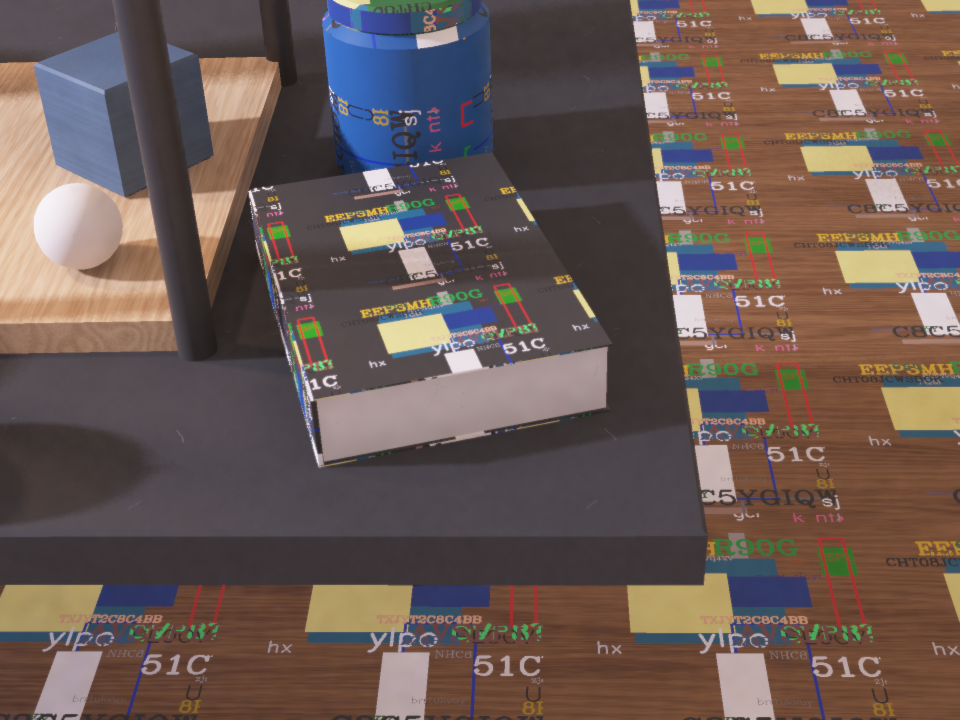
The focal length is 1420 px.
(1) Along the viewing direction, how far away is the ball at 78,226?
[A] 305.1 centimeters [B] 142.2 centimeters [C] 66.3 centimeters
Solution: C
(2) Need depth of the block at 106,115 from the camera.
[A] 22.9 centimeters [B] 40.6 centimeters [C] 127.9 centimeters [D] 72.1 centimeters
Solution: D
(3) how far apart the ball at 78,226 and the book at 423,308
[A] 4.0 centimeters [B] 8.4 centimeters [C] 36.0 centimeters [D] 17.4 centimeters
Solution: D
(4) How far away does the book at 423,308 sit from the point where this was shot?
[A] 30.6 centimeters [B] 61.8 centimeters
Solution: B
